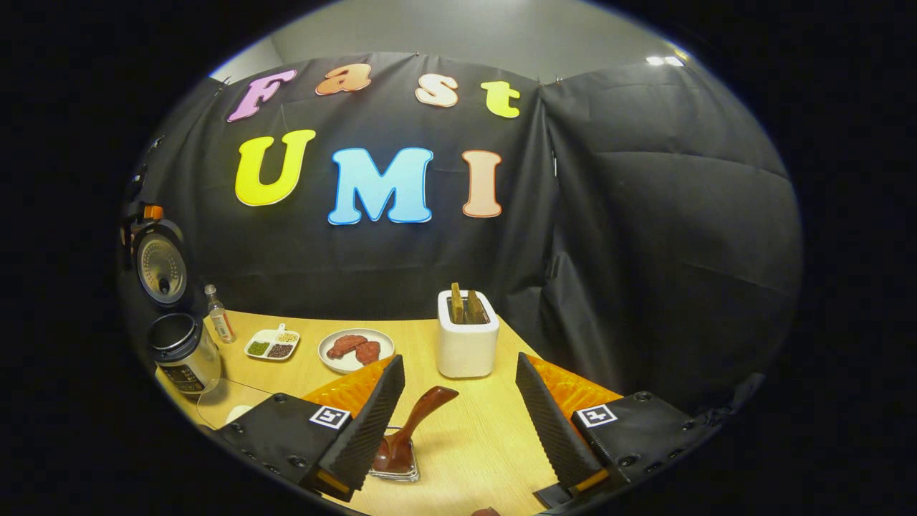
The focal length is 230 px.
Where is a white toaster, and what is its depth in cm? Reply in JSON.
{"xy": [467, 345], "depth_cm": 41.4}
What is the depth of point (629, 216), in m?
0.576
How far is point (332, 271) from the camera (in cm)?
71.6
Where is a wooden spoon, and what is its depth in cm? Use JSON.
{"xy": [423, 412], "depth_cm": 19.8}
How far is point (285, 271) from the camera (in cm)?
64.6
